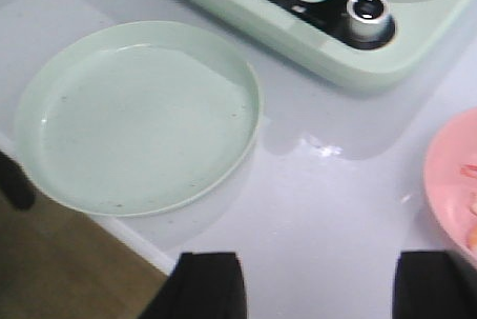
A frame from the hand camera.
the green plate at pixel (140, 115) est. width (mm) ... 184
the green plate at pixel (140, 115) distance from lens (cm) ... 42.0
